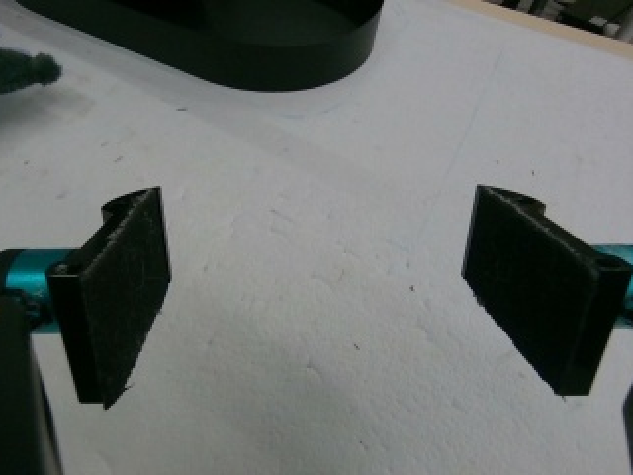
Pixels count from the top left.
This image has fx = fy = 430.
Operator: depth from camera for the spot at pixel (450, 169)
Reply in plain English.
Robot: Depth: 23.1 centimeters.
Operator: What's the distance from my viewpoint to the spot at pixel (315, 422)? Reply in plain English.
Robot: The camera is 14.5 centimeters from the spot at pixel (315, 422).
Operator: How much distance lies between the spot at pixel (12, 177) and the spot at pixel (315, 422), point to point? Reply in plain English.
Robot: Approximately 17.8 centimeters.
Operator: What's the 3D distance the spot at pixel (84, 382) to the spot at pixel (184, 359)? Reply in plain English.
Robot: The distance is about 8.3 centimeters.
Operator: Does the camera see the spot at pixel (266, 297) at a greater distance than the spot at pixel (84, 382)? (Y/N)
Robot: Y
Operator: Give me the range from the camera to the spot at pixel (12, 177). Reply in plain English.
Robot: Somewhere near 19.4 centimeters.
